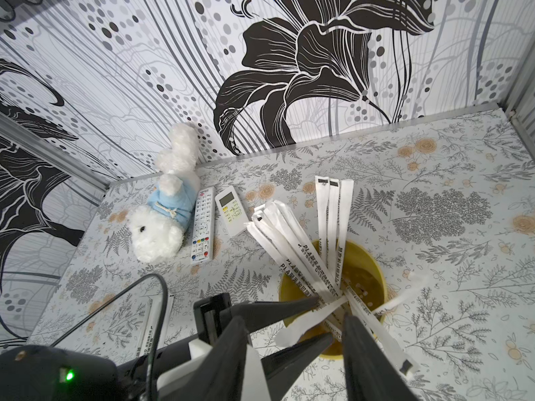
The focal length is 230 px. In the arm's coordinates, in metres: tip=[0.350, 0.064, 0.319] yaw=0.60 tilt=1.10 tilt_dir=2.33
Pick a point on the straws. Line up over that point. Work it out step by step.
Straws: pixel (300, 257)
Where the gripper would land: (357, 358)
Error right in the picture ~ -0.038 m
Error up in the picture ~ 0.085 m
Picture right, in the arm's axes = (cos(yaw), sin(yaw)) = (cos(0.60), sin(0.60)) = (0.825, 0.565)
Picture up, in the arm's axes = (-sin(yaw), cos(yaw)) = (-0.565, 0.825)
Move = error right * picture right + error up * picture up = -0.038 * (0.825, 0.565) + 0.085 * (-0.565, 0.825) = (-0.079, 0.049) m
New position = tip + move = (0.350, 0.064) + (-0.079, 0.049) = (0.271, 0.113) m
Length of the move = sqrt((-0.079)**2 + 0.049**2) = 0.093 m
Lined up before the move (within 0.02 m)? 0.093 >= 0.02, so no
